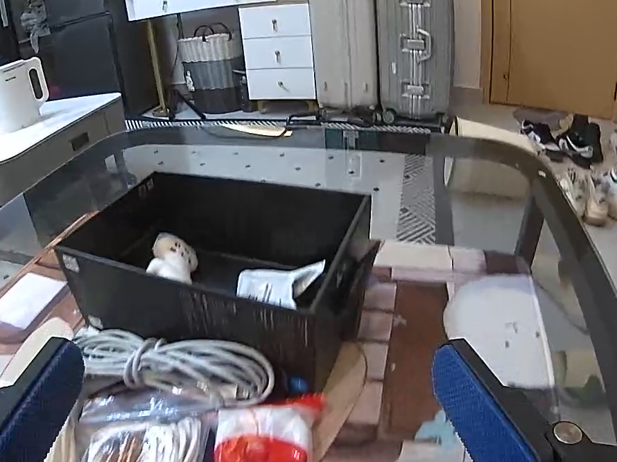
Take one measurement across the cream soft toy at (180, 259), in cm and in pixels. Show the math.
True size ≈ 3.6 cm
Endpoints: (152, 251), (197, 265)
Size in the image = √((197 − 152)² + (265 − 251)²) = 47 px
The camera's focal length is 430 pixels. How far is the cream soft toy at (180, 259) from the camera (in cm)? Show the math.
Depth = focal length × true size / size in the image = 430 × 3.6 / 47 = 32.9 cm
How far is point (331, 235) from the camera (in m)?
0.294
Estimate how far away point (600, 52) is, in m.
1.644
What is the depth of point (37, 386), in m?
0.080
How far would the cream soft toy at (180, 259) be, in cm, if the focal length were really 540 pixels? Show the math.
Depth = focal length × true size / size in the image = 540 × 3.6 / 47 = 41.4 cm
